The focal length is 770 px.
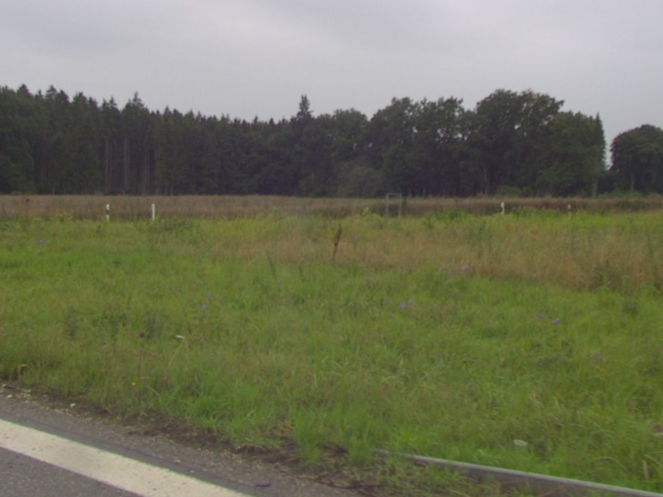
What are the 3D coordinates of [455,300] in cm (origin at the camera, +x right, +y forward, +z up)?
(134, 860, -54)

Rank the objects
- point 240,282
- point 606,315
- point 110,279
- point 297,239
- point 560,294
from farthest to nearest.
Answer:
point 297,239 > point 110,279 > point 240,282 > point 560,294 > point 606,315

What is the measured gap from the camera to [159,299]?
9908 millimetres

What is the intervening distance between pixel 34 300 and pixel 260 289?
2985mm

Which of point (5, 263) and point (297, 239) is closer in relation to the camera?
point (5, 263)

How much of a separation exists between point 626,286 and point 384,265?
3721mm

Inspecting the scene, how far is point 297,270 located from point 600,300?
462 centimetres

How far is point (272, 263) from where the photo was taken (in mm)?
12764

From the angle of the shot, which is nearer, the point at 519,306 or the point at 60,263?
the point at 519,306

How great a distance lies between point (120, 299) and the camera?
32.4 ft

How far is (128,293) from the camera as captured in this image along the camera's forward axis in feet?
33.6

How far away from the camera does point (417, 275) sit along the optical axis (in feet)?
36.6

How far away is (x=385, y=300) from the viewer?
9.36 metres

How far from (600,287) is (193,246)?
7785 mm

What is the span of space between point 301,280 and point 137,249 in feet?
15.7

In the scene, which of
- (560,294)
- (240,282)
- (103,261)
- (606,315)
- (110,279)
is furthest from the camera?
(103,261)

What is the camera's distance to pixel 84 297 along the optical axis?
32.1ft

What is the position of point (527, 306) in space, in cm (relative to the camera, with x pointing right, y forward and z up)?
(219, 885, -62)

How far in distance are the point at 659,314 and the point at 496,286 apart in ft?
7.53

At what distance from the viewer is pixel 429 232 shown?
67.0 feet

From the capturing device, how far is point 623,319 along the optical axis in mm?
8392

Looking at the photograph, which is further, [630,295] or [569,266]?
[569,266]

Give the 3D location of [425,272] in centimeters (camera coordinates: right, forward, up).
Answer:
(140, 1180, -34)
